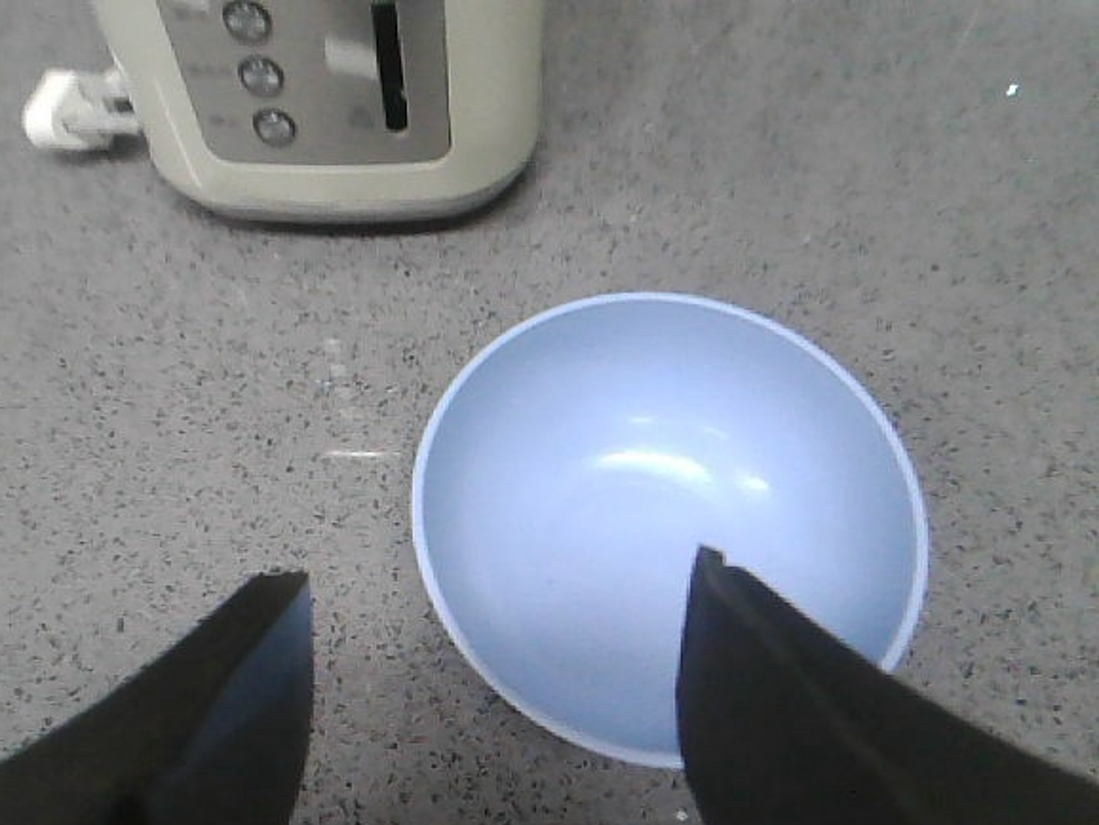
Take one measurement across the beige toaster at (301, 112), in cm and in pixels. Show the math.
Real size ≈ 19.9 cm
Edges: (25, 112), (540, 112)
Size in the image = 540 − 25 = 515 px
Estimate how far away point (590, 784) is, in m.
0.264
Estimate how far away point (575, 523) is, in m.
0.299
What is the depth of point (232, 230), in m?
0.368
